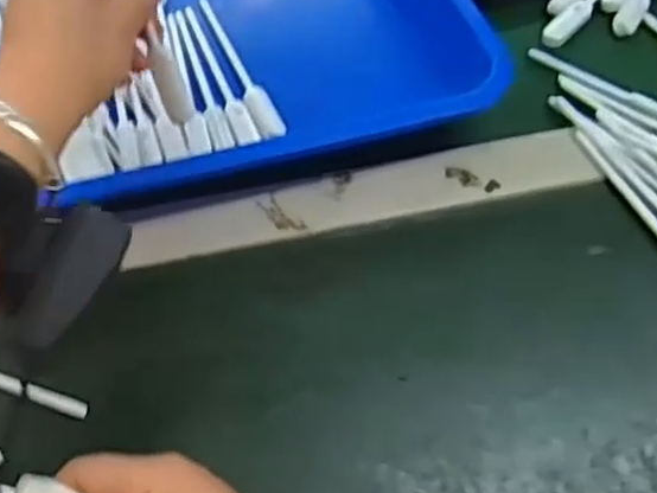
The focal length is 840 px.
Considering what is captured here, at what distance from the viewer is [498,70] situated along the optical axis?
1.678ft

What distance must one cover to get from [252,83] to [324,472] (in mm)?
249

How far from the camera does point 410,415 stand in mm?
445

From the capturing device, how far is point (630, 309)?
1.577 feet

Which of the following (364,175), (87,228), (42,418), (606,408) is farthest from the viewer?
(364,175)

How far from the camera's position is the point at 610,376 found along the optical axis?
46.2cm

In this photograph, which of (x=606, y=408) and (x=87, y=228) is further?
(x=606, y=408)

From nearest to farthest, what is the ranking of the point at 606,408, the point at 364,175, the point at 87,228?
1. the point at 87,228
2. the point at 606,408
3. the point at 364,175

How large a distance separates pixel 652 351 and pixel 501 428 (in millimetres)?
91

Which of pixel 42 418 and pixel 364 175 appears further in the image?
pixel 364 175

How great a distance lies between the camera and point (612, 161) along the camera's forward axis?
0.527 meters

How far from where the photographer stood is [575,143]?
1.762 ft

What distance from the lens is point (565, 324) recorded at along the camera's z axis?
18.68 inches

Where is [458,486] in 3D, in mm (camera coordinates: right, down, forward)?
(56, 109, 422)

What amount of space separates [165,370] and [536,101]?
30.8 cm

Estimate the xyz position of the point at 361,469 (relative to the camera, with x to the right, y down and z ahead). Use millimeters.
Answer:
(13, 105, 426)

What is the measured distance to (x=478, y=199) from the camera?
1.680 ft

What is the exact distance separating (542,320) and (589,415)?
0.052 m

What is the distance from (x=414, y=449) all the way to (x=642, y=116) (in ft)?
0.821

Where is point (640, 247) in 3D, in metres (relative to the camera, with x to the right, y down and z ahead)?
(0.163, -0.002, 0.496)

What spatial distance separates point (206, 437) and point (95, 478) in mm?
97

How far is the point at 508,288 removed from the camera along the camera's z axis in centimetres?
48.3
